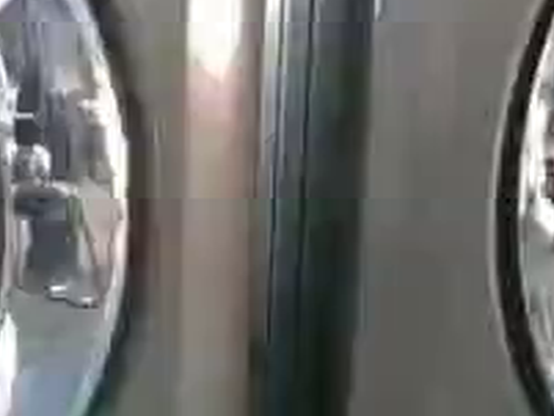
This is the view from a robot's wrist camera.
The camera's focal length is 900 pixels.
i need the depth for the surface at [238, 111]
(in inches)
21.5 in.

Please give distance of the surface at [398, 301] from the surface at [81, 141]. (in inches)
8.2 in.

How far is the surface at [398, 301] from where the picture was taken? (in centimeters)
55.3 cm.

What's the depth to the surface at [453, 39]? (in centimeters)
53.8 cm.

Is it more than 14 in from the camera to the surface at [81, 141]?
Yes.

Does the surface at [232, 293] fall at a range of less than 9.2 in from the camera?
No.

